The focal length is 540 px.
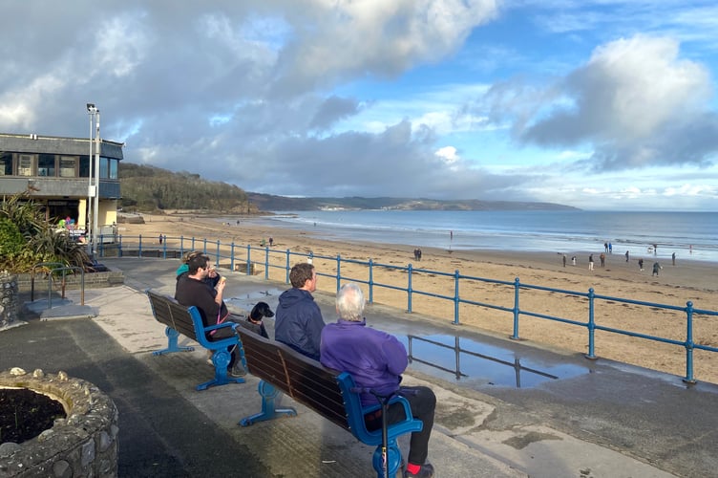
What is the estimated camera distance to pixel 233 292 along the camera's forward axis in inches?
464

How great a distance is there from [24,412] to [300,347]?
5.84 ft

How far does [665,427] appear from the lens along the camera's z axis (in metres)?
4.54

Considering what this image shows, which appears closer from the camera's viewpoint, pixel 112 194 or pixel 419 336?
pixel 419 336

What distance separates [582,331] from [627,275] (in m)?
18.7

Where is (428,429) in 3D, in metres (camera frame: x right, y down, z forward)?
(0.43, 1.19, 3.42)

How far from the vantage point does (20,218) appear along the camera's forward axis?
12.0 m

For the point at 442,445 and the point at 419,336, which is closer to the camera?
the point at 442,445

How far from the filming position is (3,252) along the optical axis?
36.4 feet

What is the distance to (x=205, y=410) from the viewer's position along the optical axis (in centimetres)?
469

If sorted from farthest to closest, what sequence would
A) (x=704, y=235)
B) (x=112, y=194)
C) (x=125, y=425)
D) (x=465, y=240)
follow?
(x=704, y=235) → (x=465, y=240) → (x=112, y=194) → (x=125, y=425)

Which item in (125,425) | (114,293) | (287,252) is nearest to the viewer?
(125,425)

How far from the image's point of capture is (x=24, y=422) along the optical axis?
3.09 metres

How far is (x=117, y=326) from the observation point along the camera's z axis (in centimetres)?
795

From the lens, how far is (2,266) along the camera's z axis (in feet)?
36.4

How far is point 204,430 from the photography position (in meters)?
4.26

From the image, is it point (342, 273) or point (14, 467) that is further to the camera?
point (342, 273)

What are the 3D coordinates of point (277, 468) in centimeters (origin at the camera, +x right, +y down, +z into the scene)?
(-54, 153, 363)

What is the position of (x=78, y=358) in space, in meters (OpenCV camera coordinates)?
(-3.23, 1.38, 6.28)

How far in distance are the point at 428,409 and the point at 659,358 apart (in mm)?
8972

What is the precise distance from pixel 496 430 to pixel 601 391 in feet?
5.77

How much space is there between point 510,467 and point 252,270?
48.4 feet

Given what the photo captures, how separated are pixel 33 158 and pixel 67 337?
18.7 metres
